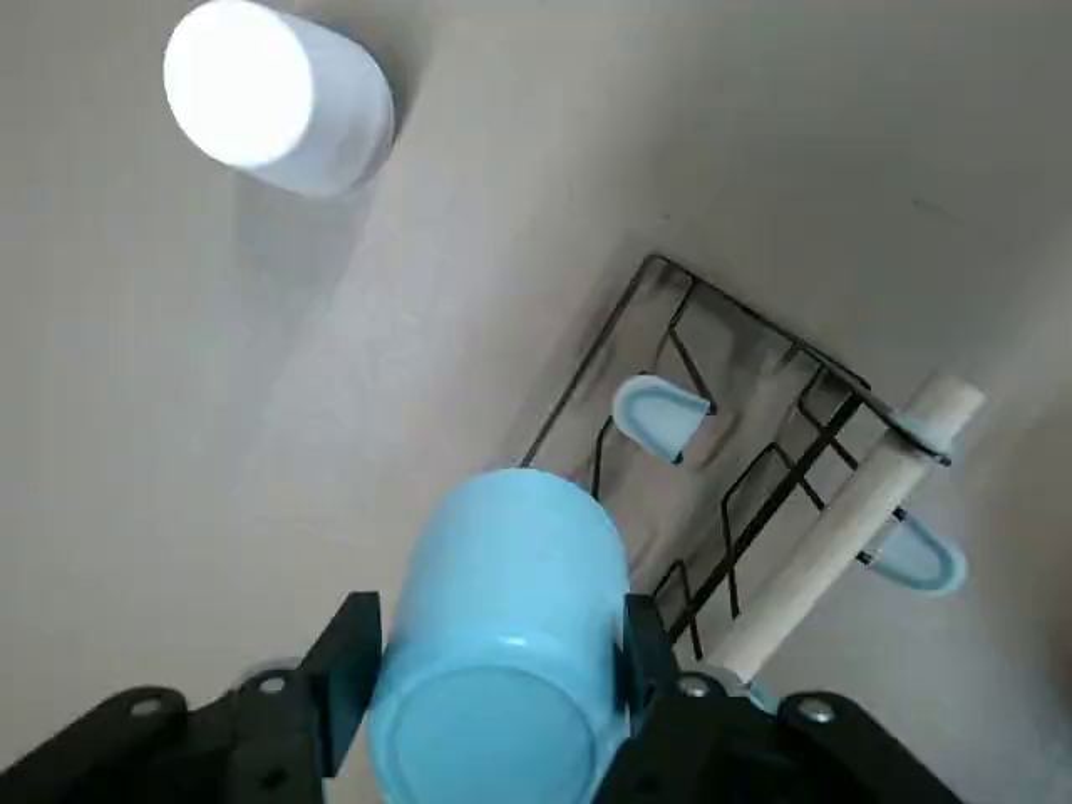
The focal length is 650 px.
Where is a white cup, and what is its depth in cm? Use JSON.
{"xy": [275, 99], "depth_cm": 23.6}
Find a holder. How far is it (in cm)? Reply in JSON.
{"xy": [764, 486], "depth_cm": 35.4}
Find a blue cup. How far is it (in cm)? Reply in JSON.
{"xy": [496, 672], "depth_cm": 12.4}
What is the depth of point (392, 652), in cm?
13.6
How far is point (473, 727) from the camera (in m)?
0.127
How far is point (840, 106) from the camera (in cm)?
30.1
